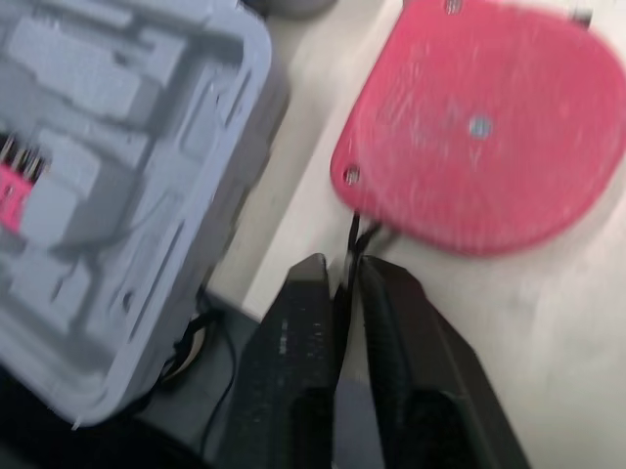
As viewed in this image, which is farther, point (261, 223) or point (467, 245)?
point (261, 223)

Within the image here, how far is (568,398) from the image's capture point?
9.0 centimetres

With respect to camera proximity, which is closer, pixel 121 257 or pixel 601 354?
pixel 601 354

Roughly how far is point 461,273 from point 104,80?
117 millimetres

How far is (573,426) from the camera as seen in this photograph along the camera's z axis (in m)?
0.090

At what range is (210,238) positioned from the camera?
0.107 m

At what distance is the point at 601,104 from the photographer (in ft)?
0.262

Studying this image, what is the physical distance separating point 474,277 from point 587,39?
0.191 ft

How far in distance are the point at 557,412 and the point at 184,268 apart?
0.325 feet

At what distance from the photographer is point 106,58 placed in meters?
0.114

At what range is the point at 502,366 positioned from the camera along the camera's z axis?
95mm

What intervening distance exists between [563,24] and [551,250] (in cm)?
5.1

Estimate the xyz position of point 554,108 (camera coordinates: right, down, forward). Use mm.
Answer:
(53, -29, 83)

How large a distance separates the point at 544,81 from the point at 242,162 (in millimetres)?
75

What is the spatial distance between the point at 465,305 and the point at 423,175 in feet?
0.117

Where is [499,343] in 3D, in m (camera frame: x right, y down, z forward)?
(0.047, 0.026, 0.096)

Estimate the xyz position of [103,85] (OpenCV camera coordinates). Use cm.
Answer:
(-6.3, -4.6, 11.4)

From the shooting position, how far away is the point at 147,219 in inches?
4.80

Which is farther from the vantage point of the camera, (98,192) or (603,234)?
(98,192)

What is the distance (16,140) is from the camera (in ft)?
0.445

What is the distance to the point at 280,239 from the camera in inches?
4.40
